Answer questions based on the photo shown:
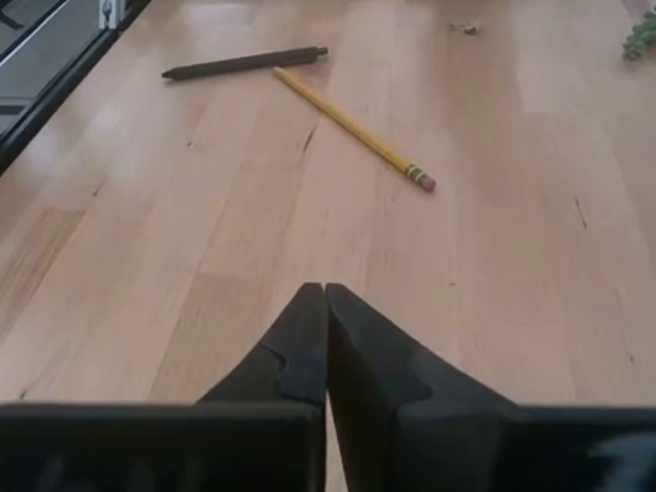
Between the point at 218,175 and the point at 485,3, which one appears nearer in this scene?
the point at 218,175

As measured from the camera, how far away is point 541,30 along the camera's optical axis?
0.420 metres

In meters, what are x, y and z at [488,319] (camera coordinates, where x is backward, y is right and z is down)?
(-0.244, 0.076, 0.035)

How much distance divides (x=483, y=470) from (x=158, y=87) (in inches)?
16.75

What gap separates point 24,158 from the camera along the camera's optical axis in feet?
1.147

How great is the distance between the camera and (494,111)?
352 mm

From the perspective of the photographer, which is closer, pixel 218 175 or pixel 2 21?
pixel 218 175

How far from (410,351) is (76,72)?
464 mm

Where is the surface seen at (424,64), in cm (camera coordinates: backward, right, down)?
(-39.8, 7.6, -14.5)

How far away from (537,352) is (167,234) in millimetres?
209

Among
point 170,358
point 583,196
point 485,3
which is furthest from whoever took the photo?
point 485,3

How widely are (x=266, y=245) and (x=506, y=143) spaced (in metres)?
0.171

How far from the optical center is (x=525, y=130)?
336mm

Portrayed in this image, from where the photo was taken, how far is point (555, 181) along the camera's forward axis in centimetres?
30.3

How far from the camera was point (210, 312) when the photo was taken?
25.3cm

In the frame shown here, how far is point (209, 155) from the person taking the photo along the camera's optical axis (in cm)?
33.9

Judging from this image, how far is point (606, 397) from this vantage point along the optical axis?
218mm

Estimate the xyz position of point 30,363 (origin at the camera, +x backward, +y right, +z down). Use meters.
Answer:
(-0.236, -0.154, 0.061)

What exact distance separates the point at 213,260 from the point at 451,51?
0.888ft

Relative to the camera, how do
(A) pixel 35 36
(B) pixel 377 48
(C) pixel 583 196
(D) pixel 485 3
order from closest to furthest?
(C) pixel 583 196 → (B) pixel 377 48 → (D) pixel 485 3 → (A) pixel 35 36

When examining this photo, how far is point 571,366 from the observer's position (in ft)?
0.747

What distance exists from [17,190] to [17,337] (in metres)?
0.132
